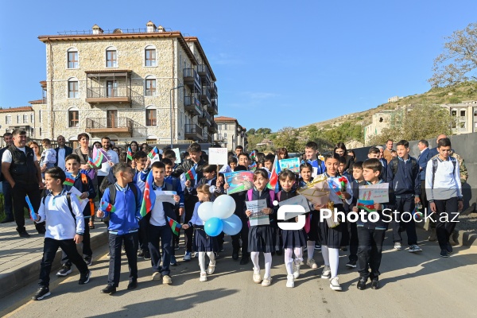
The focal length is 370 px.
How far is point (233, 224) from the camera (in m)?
5.406
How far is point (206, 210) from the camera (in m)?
5.312
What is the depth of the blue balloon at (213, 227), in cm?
518.4
